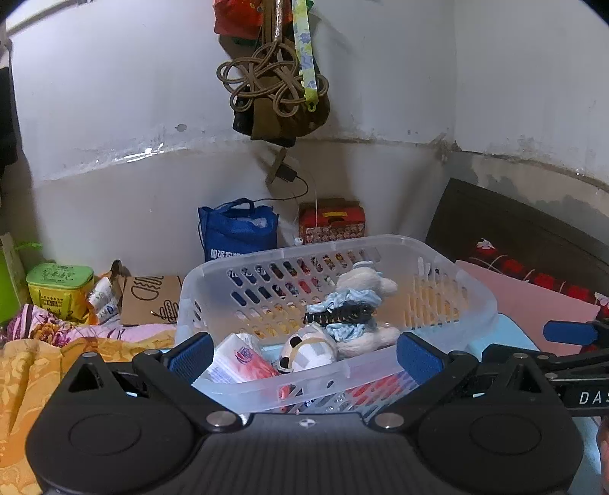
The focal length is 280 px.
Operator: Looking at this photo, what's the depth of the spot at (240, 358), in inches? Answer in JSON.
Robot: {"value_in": 8.9}
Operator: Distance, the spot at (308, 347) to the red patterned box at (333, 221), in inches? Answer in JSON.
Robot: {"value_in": 34.7}
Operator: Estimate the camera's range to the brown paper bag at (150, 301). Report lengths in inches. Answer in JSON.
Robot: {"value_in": 36.4}
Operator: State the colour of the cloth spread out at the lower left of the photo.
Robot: The cloth is orange-yellow.
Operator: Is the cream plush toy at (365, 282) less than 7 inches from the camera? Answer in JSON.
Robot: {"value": false}
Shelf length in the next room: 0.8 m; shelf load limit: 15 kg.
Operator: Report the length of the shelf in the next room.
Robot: The shelf in the next room is 0.8 m long.
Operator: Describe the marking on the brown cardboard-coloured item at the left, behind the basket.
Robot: A black line drawing
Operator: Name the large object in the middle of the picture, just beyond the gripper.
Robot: It is a translucent plastic basket with slotted sides.
